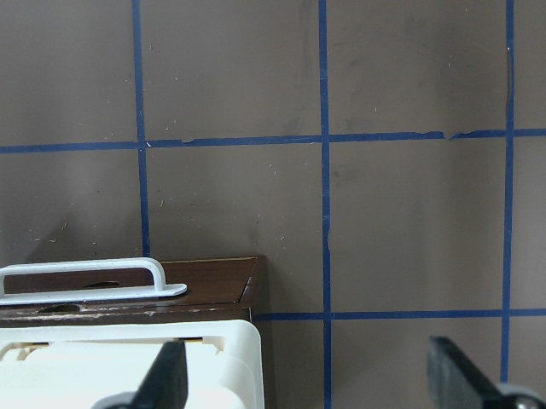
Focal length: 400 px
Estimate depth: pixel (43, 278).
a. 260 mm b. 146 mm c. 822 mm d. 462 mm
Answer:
d. 462 mm
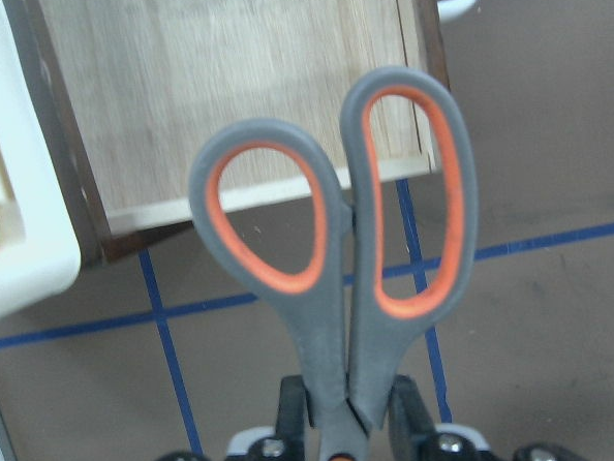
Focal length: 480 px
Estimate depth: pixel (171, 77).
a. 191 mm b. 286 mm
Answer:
b. 286 mm
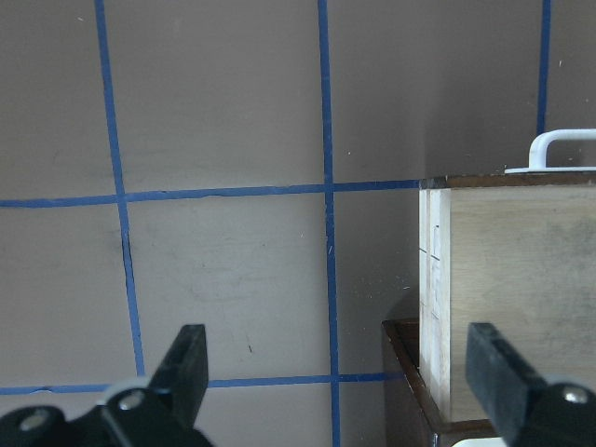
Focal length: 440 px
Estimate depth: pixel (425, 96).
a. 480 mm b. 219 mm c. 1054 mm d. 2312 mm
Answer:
a. 480 mm
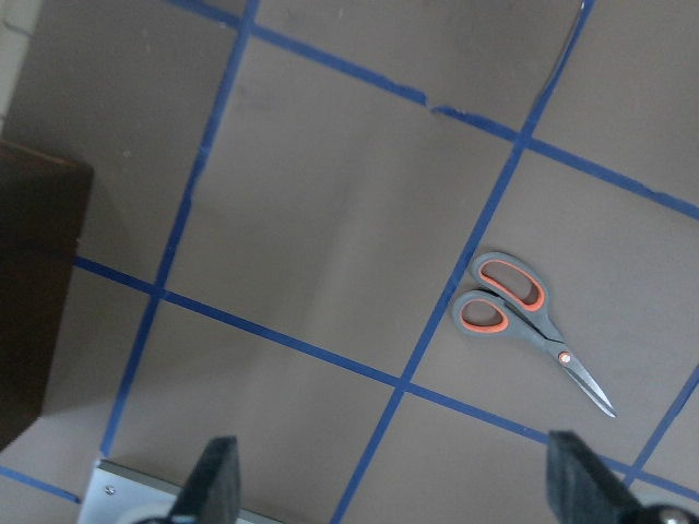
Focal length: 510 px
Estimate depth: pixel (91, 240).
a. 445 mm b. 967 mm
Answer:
a. 445 mm
